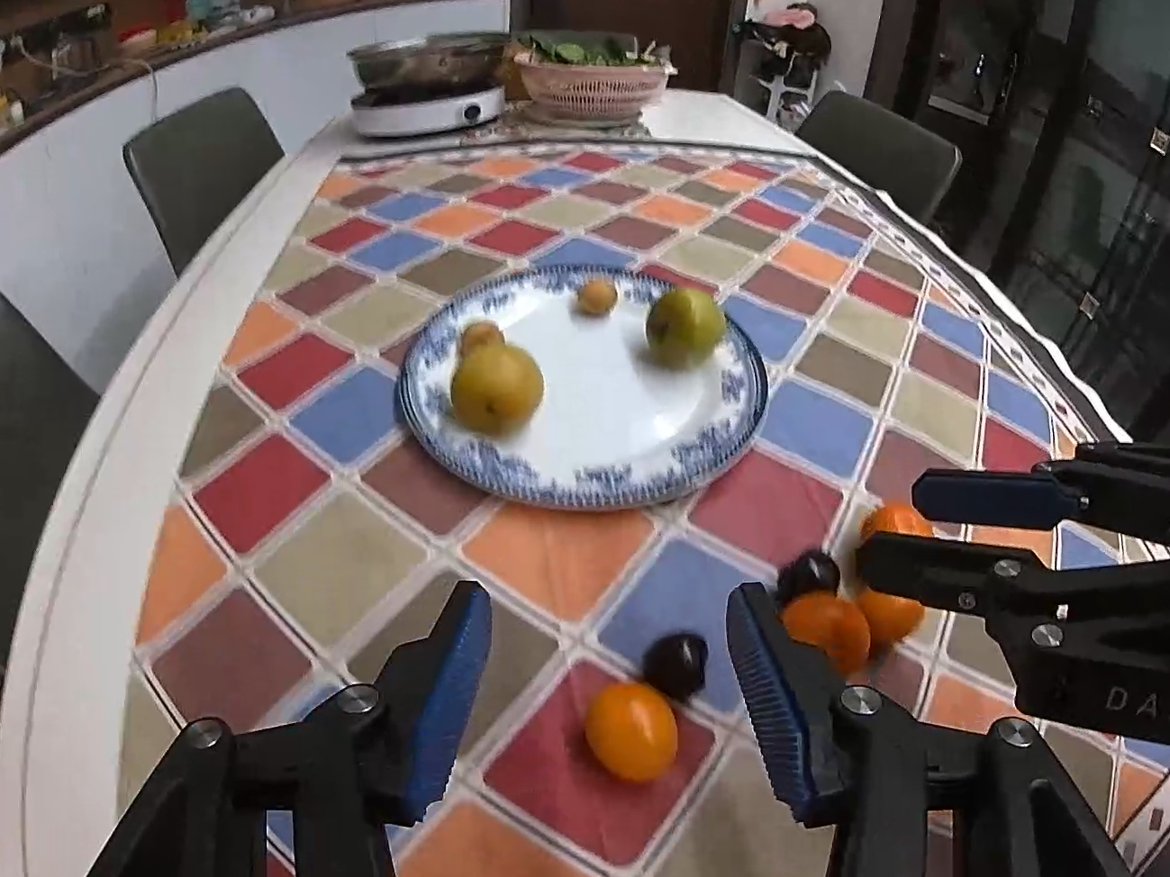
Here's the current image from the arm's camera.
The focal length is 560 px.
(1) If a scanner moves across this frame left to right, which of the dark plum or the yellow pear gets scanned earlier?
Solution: The yellow pear
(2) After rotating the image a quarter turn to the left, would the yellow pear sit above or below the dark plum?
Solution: Below
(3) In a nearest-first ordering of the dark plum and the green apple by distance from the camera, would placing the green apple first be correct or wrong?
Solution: Wrong
